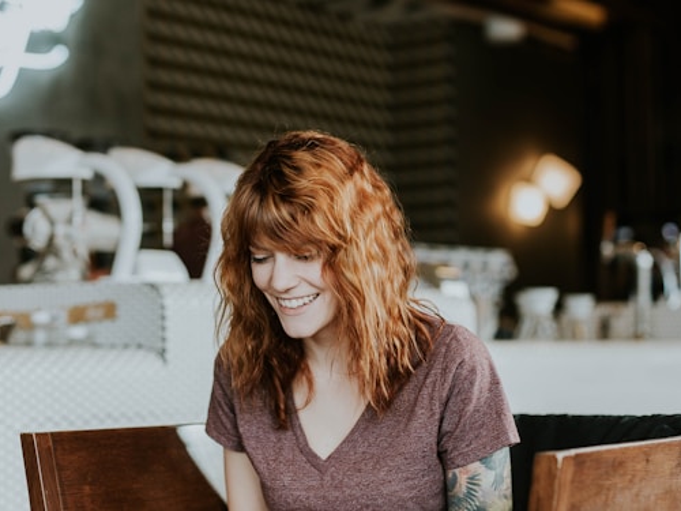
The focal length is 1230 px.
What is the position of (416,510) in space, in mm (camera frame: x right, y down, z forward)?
(105, 356, 1726)

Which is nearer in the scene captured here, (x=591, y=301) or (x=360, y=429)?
(x=360, y=429)

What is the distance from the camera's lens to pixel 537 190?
378 inches

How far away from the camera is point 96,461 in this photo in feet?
5.28

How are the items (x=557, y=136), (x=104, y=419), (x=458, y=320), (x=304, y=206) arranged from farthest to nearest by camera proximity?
(x=557, y=136), (x=458, y=320), (x=104, y=419), (x=304, y=206)

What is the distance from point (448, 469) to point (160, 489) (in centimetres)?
40

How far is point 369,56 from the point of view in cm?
891

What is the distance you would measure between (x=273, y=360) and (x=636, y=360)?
1782mm

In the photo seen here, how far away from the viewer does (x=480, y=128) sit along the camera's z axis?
30.4 ft

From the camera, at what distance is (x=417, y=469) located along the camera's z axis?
1721 mm

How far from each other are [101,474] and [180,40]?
5.93 meters

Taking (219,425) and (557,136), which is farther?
(557,136)

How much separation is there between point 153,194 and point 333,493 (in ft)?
5.47

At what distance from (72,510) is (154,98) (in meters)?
5.76

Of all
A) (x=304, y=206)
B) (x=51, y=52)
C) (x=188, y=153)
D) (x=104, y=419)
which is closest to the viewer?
(x=304, y=206)

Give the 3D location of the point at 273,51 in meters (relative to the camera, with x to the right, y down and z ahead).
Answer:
(-0.44, -1.34, 8.07)

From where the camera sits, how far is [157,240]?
357cm

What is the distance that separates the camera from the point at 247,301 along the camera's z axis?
1.86 meters

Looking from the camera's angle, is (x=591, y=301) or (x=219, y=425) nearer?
(x=219, y=425)

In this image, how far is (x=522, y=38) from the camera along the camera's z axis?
9.65m

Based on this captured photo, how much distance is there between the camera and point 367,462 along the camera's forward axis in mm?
1727

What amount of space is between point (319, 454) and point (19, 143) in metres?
1.37

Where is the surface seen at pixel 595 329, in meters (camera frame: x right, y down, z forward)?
(0.95, 0.27, 4.64)
